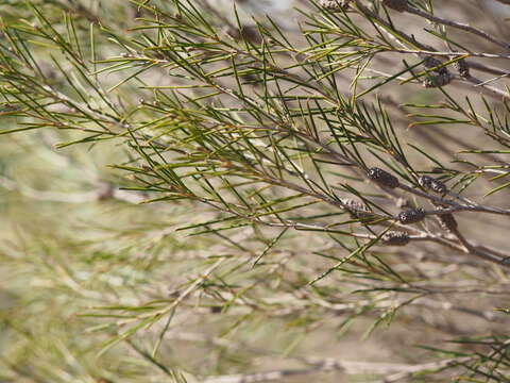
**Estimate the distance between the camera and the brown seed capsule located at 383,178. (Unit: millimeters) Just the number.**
346

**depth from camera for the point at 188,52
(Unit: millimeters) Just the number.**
354

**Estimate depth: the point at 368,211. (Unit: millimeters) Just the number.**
357

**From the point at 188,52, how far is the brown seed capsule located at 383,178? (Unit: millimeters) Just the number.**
99

